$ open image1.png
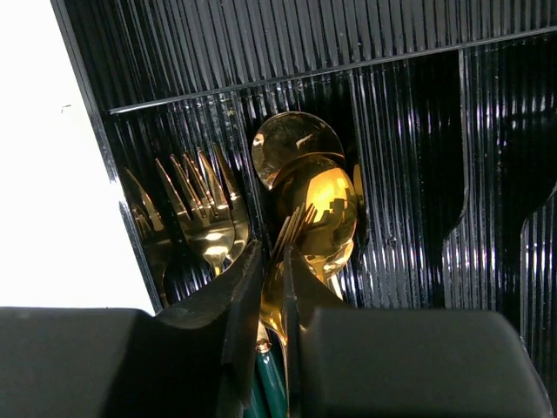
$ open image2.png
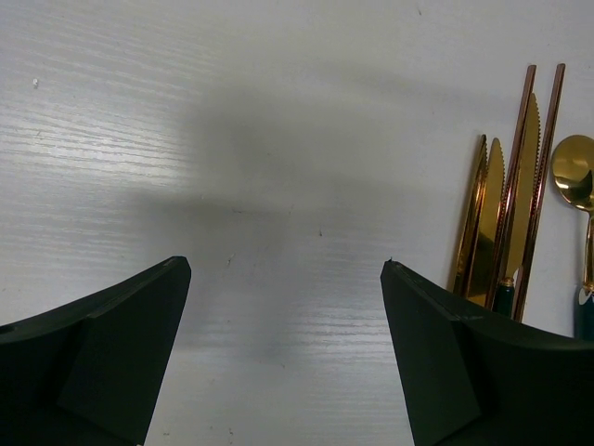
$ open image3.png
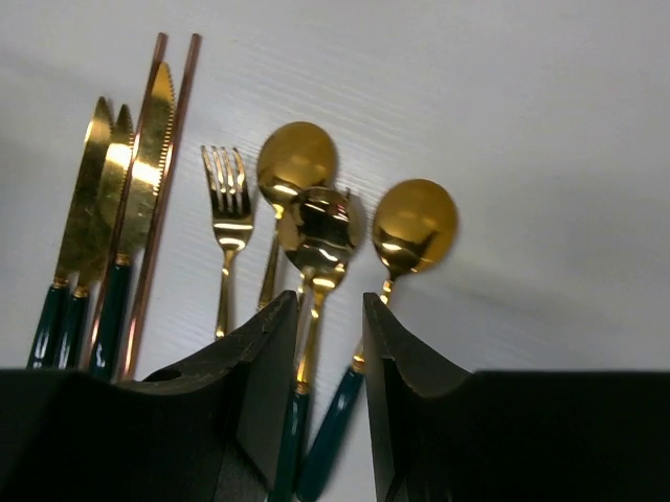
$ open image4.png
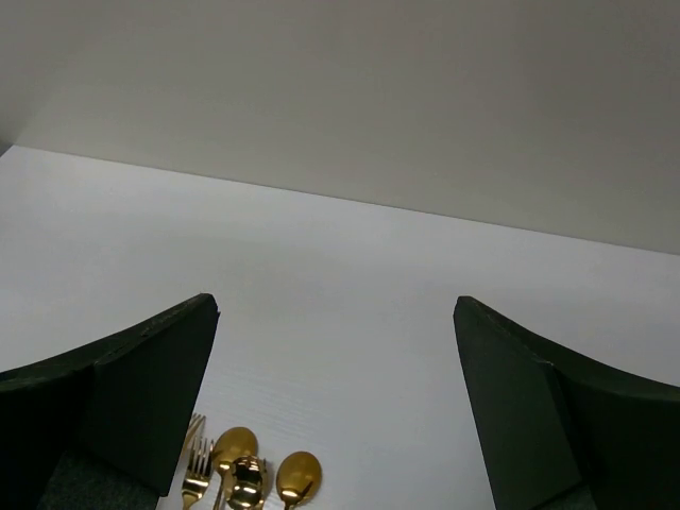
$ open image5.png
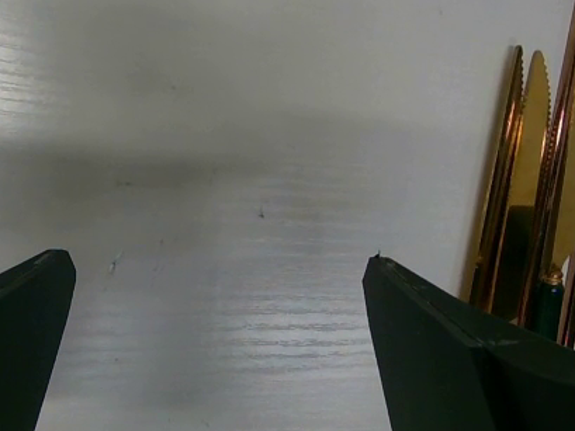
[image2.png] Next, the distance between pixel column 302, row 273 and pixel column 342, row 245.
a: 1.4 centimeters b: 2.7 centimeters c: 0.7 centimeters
b
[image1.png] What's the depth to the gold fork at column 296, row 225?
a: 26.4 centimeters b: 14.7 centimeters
b
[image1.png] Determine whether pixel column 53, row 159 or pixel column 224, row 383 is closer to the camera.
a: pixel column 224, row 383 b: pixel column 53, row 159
a
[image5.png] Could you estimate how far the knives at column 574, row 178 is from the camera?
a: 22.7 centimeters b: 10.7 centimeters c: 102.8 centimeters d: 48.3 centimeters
a
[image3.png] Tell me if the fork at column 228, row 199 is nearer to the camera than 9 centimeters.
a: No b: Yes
a
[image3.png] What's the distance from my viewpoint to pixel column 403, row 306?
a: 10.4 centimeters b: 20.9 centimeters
b
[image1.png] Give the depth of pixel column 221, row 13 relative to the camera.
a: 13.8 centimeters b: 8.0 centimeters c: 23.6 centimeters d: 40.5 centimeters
a
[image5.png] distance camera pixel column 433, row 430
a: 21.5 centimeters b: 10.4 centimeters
b
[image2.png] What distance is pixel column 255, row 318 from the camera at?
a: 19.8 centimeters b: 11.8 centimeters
a
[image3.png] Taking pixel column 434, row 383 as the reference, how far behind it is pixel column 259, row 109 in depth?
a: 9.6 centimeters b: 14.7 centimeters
b
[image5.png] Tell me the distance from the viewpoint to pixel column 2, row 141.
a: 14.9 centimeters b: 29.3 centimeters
a
